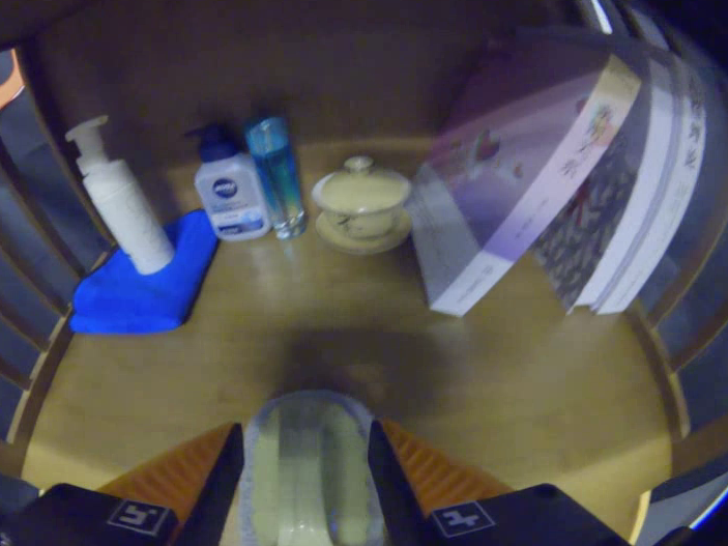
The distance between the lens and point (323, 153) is 0.290 m.
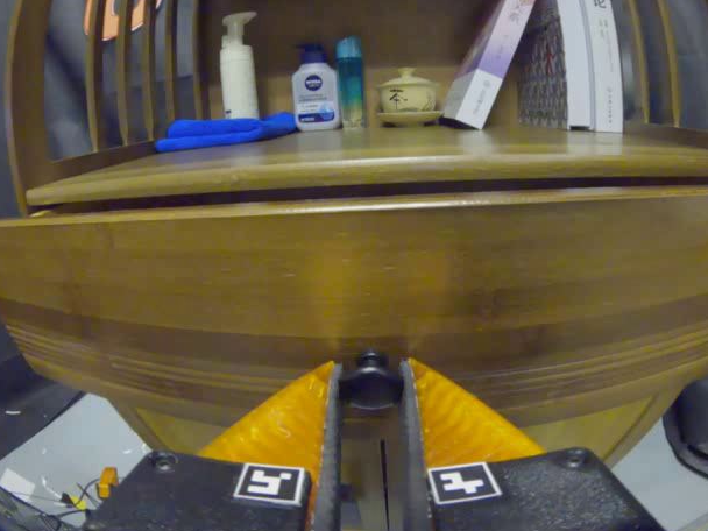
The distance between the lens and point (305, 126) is 0.459 m.
